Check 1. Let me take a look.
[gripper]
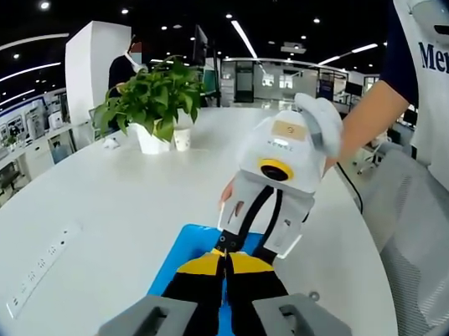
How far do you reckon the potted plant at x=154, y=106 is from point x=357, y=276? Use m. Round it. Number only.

0.63

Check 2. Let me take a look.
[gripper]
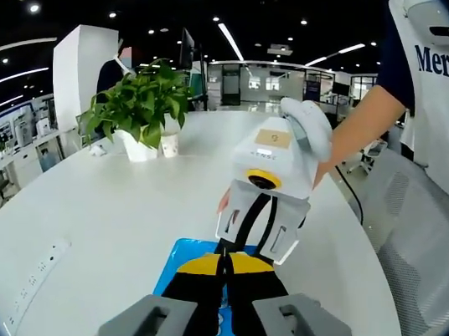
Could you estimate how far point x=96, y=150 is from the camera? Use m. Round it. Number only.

0.65

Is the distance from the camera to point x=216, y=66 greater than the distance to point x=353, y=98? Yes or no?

yes

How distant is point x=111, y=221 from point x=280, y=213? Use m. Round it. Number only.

0.33

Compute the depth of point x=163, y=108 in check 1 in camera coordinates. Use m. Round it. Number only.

0.50

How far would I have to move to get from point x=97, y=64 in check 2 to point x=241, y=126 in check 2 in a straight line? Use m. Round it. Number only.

2.94

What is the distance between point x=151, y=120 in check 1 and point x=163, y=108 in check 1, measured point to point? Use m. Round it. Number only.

0.05

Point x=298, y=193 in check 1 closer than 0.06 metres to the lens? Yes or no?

no

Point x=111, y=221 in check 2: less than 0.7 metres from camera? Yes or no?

yes

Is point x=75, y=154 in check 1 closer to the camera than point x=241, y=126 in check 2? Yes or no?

yes

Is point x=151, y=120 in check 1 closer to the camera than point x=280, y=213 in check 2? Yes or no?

no

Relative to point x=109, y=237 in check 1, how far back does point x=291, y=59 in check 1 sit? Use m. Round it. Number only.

4.54

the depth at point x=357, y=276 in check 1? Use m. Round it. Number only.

0.17

